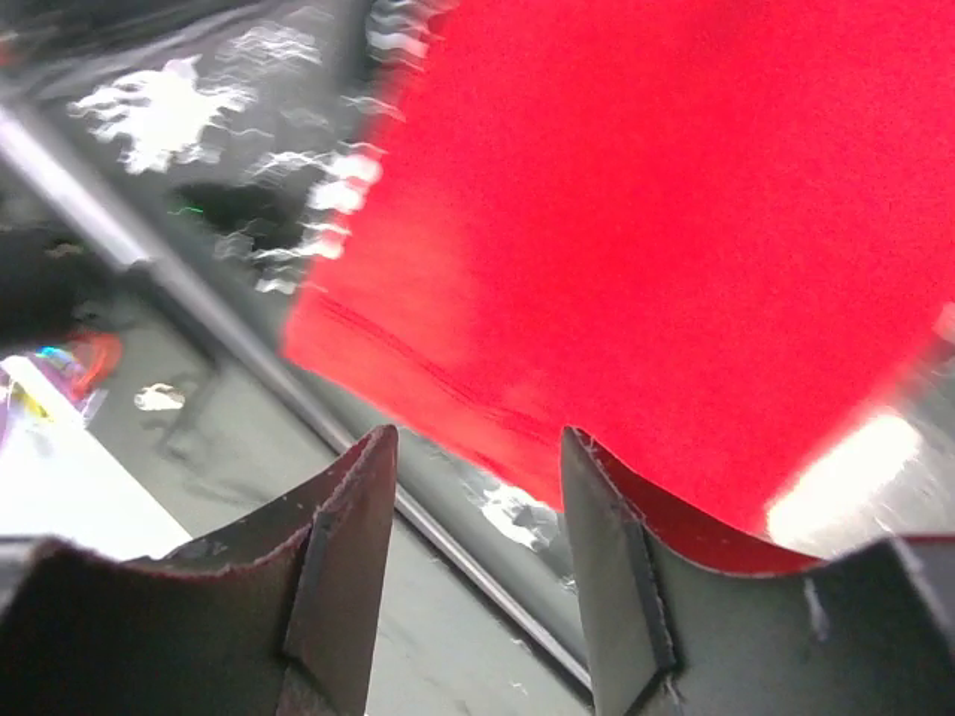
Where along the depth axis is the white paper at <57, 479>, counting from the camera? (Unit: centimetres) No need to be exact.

38 centimetres

